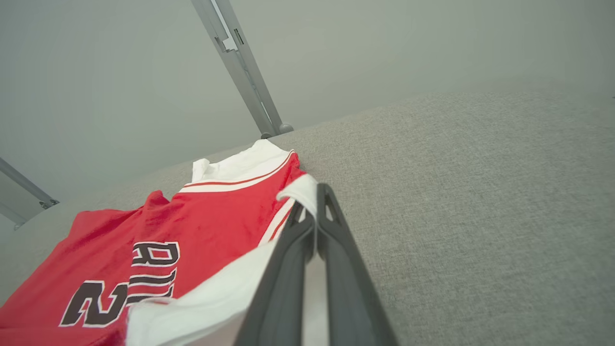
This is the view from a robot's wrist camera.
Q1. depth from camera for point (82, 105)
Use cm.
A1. 65.5 centimeters

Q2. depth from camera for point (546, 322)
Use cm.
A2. 11.5 centimeters

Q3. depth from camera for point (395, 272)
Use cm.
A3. 15.7 centimeters

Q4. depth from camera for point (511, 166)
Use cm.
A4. 19.3 centimeters

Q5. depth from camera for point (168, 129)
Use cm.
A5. 70.0 centimeters

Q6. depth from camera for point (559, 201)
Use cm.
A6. 16.0 centimeters

